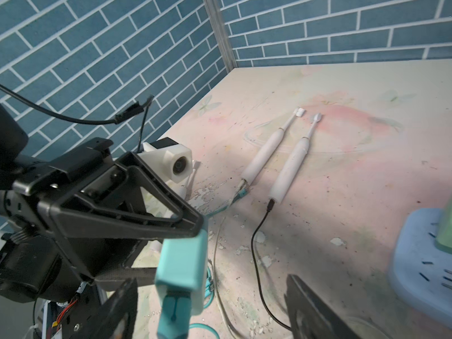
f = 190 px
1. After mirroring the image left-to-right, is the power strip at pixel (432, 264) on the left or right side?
Left
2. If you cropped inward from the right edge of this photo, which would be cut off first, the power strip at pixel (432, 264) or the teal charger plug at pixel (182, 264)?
The power strip
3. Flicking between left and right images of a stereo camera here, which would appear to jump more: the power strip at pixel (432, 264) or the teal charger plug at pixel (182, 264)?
The teal charger plug
